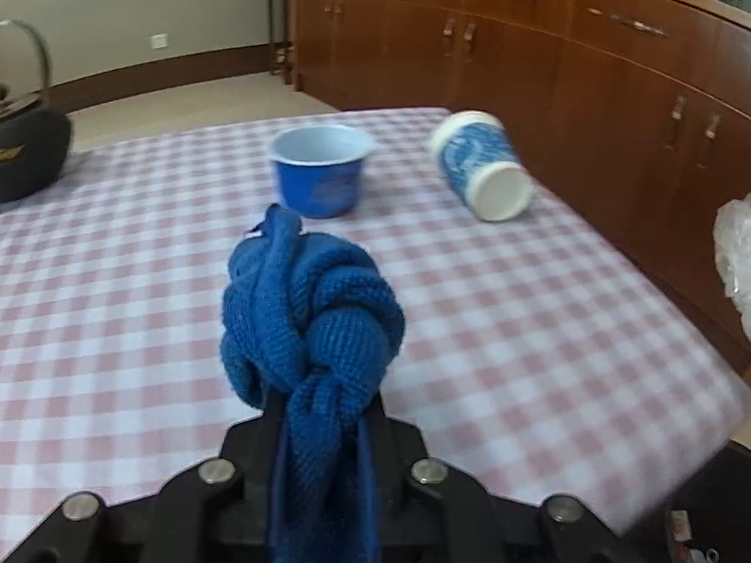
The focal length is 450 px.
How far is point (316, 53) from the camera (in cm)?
194.1
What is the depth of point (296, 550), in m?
0.08
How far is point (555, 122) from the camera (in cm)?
99.9
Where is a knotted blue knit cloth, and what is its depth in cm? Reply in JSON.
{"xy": [312, 317], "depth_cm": 10.4}
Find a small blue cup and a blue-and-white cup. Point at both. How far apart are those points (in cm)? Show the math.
Small blue cup: pixel (324, 165), depth ≈ 31.1 cm
Blue-and-white cup: pixel (470, 146), depth ≈ 33.4 cm
Gap across the image ≈ 12.0 cm
Depth gap = 33.4 − 31.1 = 2.3 cm
Straight-line distance = √(gap across the image² + depth gap²) = √(12.0² + 2.3²) = 12.2 cm
